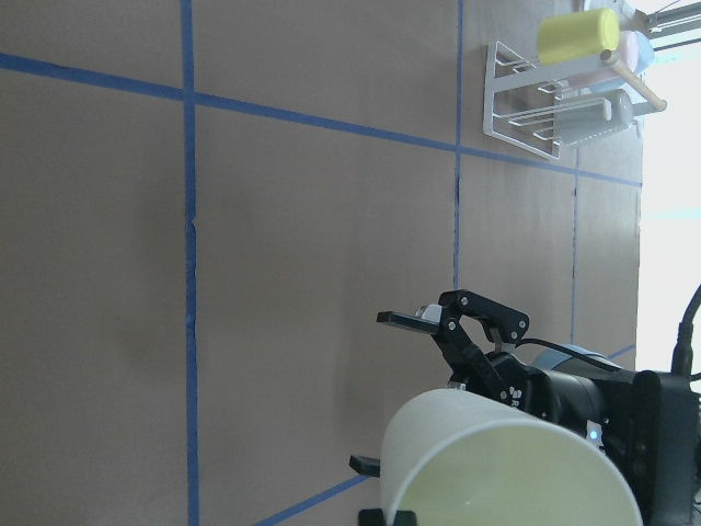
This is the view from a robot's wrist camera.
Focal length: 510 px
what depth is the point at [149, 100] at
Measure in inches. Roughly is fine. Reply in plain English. The point at [149, 100] lies at roughly 16 inches from the camera.
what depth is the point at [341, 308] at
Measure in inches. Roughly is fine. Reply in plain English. The point at [341, 308] lies at roughly 22 inches from the camera.
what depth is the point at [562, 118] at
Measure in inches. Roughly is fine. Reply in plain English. The point at [562, 118] lies at roughly 29 inches from the camera.
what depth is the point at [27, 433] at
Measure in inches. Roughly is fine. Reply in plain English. The point at [27, 433] lies at roughly 14 inches from the camera.
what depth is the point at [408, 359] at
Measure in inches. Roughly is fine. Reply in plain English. The point at [408, 359] lies at roughly 25 inches from the camera.
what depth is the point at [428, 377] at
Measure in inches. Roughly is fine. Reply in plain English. The point at [428, 377] lies at roughly 27 inches from the camera.
